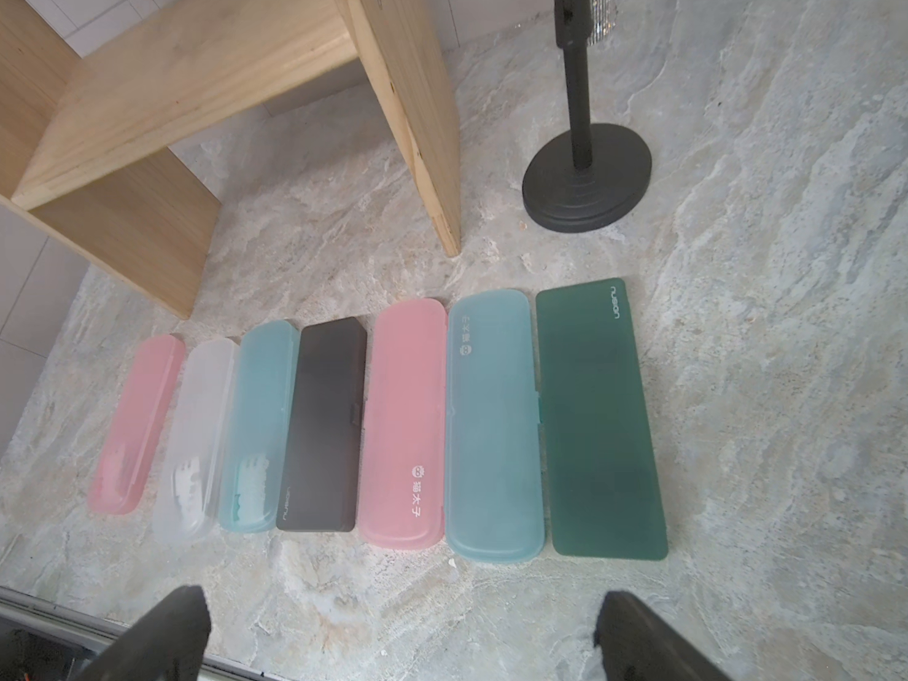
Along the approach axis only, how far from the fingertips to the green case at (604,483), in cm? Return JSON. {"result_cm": 16.4}
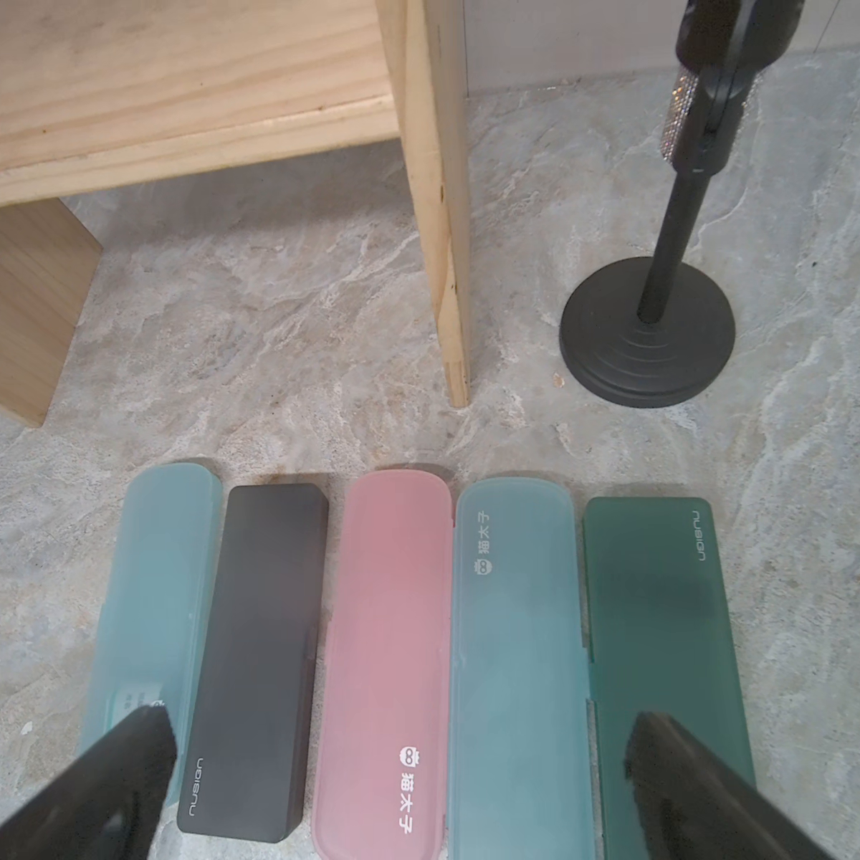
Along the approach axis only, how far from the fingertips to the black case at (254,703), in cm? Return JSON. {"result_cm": 14.1}
